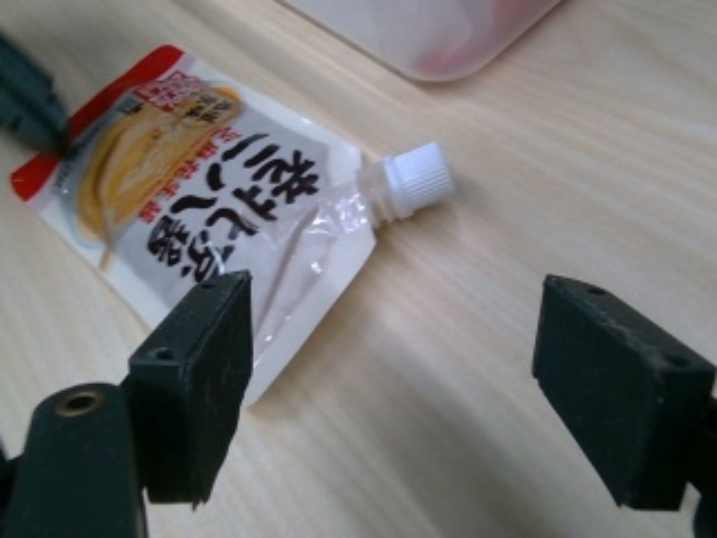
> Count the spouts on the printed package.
One
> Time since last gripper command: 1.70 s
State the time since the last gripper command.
1.70 s
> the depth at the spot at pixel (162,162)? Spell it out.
seventeen centimetres
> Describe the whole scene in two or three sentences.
A printed pouch with a screw-top spout lies on a pale wood-grain surface, its label showing bold black characters and a food picture. The dark jaws of a gripper reach in from the lower left and lower right. Part of a translucent container is visible at the top, and another dark object pokes in at the left edge.
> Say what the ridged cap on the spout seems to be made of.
Plastic
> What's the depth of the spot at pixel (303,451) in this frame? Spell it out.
thirteen centimetres
